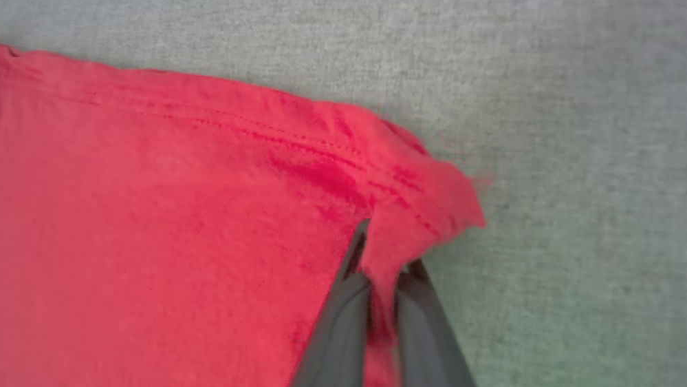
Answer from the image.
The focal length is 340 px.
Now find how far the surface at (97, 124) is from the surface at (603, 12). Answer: Roughly 196 millimeters.
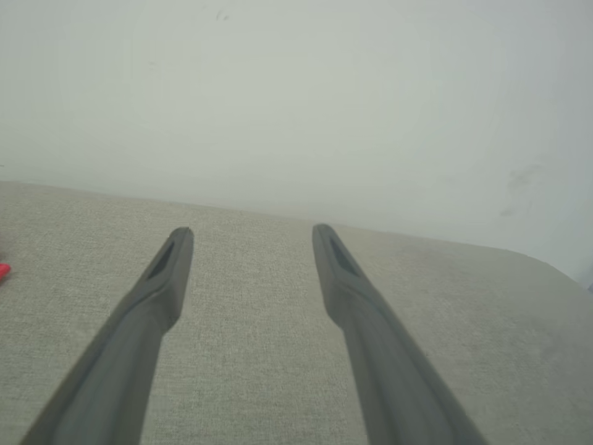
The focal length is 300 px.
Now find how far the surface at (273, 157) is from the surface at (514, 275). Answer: Roughly 458 millimeters.
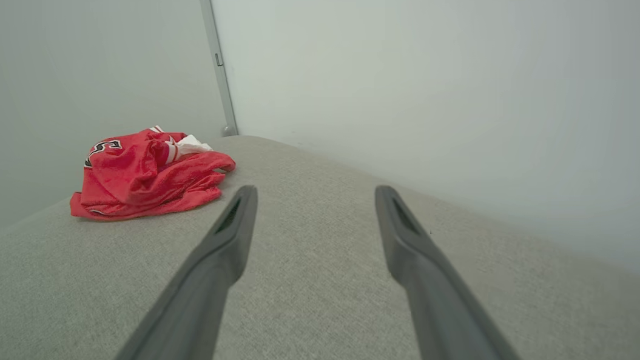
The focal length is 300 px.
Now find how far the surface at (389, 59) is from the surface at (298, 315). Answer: Roughly 466 millimeters.
